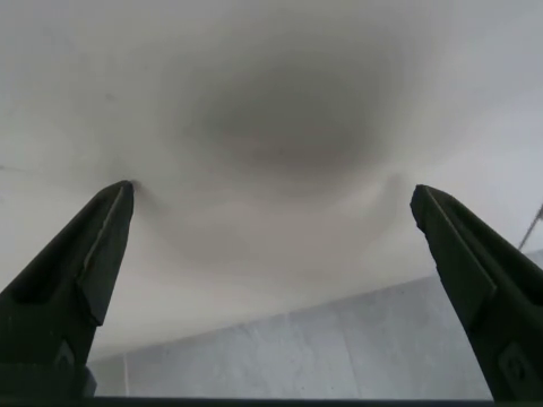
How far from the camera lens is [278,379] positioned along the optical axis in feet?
2.187

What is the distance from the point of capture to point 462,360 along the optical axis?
54.8 cm

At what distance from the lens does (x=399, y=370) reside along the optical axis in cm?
58.3

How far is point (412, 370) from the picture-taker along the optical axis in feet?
1.890
